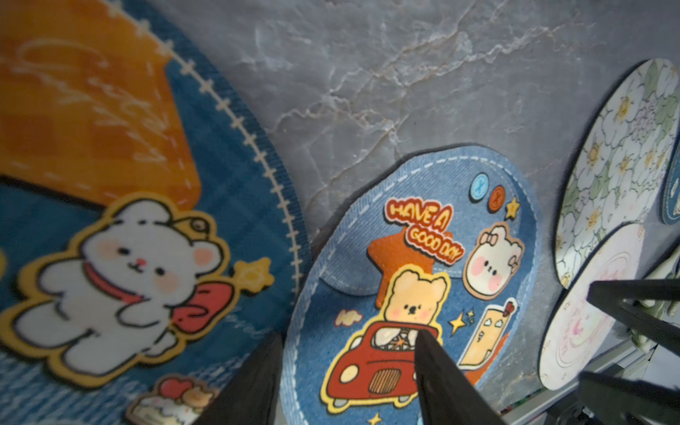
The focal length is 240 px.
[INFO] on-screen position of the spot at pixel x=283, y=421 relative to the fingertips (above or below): below
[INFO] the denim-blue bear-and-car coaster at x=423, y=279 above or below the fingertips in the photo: above
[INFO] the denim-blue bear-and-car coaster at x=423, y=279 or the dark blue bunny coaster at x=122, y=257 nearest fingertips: the denim-blue bear-and-car coaster
